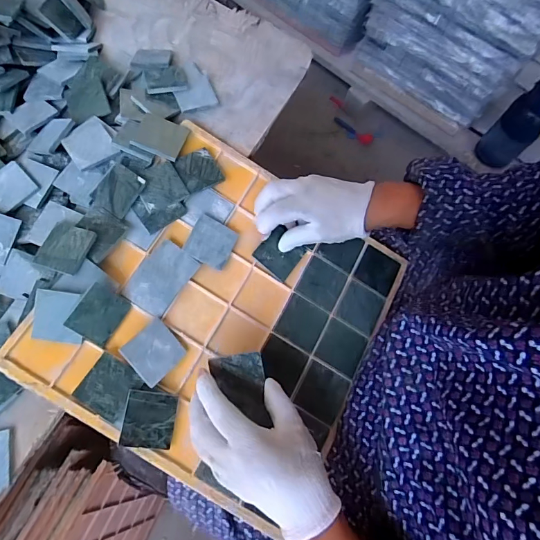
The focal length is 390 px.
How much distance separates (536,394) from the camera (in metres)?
0.26

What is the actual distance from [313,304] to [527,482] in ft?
0.80

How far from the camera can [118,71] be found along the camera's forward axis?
1.497 feet

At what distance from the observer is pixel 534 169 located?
1.287ft

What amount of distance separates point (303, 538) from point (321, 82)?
3.401ft

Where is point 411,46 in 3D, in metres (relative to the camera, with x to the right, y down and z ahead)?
(0.320, -0.510, 0.878)

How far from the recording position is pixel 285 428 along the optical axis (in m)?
0.34

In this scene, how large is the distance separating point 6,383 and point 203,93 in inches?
15.33

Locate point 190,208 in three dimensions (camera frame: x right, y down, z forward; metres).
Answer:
(-0.089, -0.069, 0.428)

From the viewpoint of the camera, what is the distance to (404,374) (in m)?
0.35

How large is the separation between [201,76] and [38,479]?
1.745 ft

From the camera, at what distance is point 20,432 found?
1.202 feet

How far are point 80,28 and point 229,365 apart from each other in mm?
467

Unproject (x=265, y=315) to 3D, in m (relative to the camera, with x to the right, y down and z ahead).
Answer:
(-0.006, 0.049, 0.432)

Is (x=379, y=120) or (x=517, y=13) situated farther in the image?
(x=379, y=120)

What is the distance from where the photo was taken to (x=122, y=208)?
1.311 ft

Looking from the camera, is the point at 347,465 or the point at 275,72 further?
the point at 275,72

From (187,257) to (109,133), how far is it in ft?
0.56

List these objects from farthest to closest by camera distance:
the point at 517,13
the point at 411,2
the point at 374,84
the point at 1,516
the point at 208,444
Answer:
the point at 374,84, the point at 411,2, the point at 517,13, the point at 1,516, the point at 208,444

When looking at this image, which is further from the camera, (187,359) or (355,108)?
(355,108)

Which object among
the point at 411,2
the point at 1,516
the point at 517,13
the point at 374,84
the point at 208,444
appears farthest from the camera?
the point at 374,84

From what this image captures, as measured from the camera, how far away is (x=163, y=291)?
1.321ft

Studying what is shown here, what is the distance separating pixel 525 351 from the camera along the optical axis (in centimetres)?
23.4
